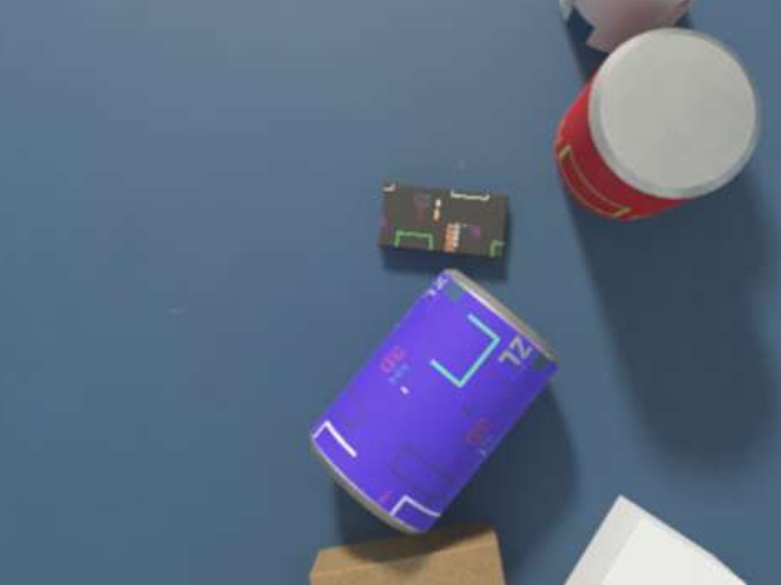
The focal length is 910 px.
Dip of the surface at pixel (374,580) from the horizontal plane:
0 deg
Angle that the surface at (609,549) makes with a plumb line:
0 deg
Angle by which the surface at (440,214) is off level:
0 deg
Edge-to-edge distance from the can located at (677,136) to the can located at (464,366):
0.072 metres
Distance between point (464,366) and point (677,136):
0.138 metres
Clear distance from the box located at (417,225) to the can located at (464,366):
0.015 metres
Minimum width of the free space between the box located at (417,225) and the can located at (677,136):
0.031 metres
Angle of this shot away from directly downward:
2 deg
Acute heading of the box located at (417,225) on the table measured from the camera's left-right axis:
6 deg
